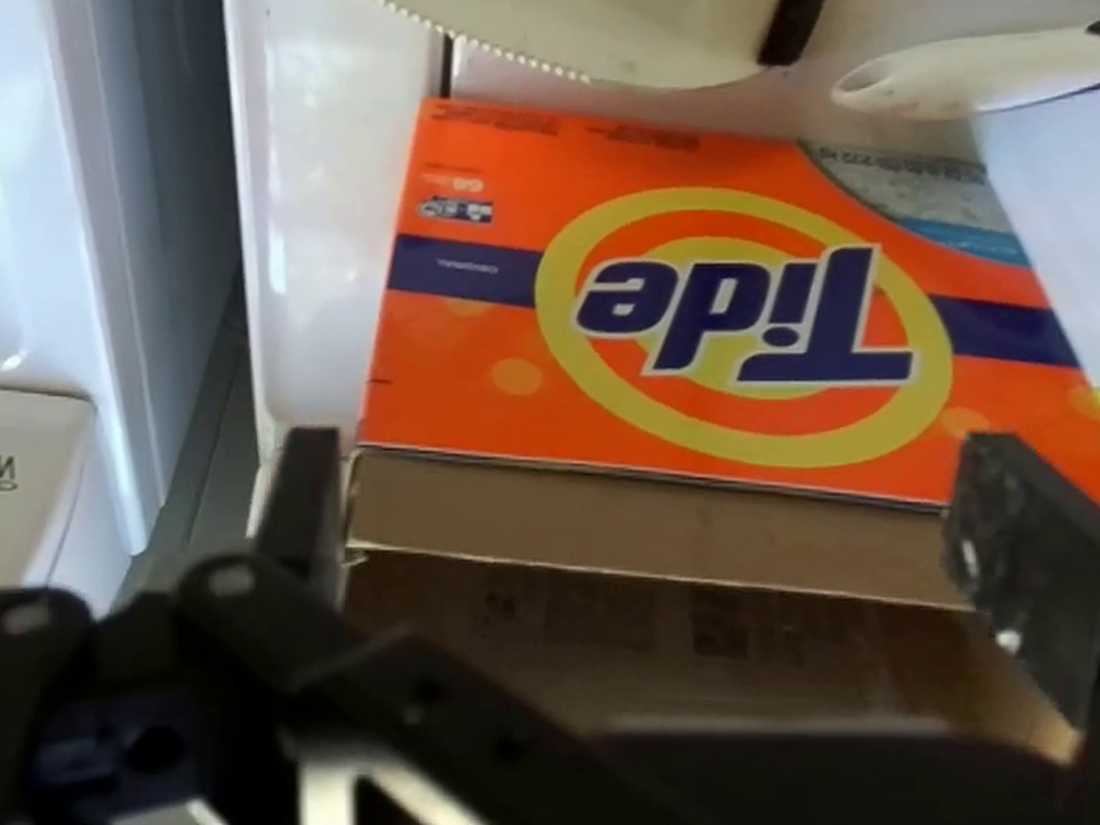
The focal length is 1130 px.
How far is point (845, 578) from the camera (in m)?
0.290
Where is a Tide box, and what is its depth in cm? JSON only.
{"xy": [724, 311], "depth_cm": 36.7}
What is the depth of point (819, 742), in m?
0.094
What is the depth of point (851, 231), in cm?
40.2
